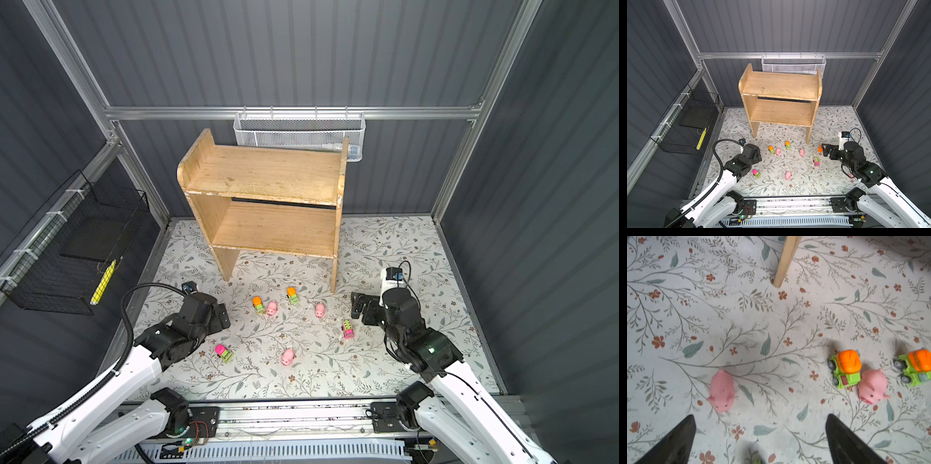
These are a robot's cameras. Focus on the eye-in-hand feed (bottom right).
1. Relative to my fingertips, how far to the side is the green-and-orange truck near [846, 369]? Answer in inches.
right: 4.7 in
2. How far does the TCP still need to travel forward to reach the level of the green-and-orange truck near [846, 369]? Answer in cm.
9.4 cm
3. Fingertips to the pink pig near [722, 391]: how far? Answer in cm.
9.4 cm
